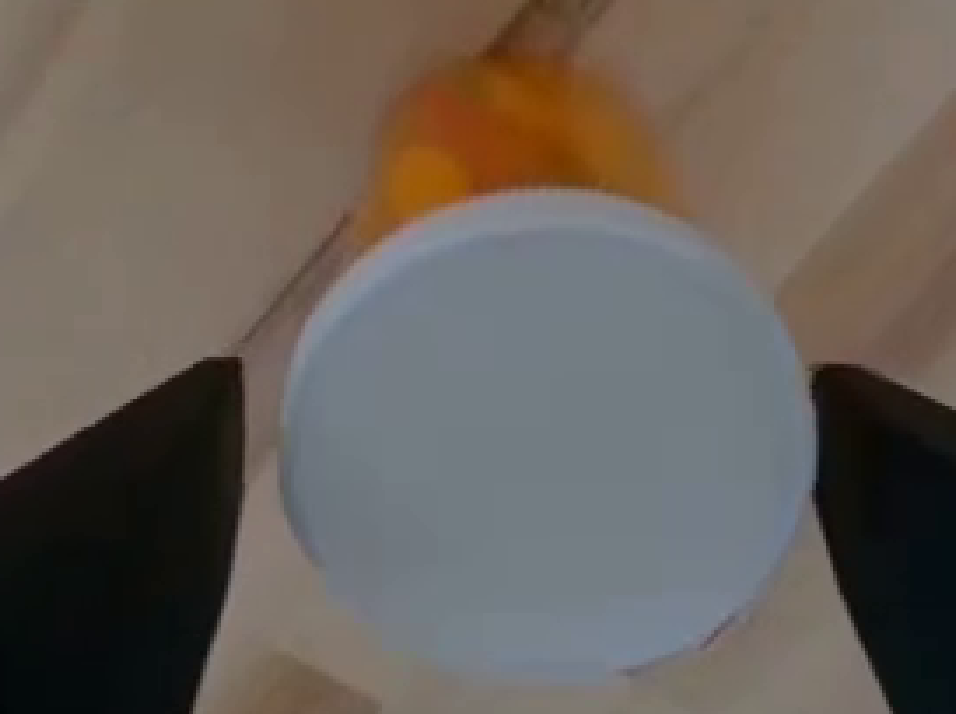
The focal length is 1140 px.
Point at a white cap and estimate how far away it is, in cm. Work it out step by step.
Location: (551, 446)
Edges: (285, 435), (814, 435)
Apparent span = 814 − 285 = 529 px
True span ≈ 4.3 cm
Distance from the camera = focal length × true span ÷ apparent span = 1140 × 4.3 ÷ 529 = 9.3 cm
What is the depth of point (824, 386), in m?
0.104
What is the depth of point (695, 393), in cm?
9.1
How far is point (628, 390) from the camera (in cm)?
9.1
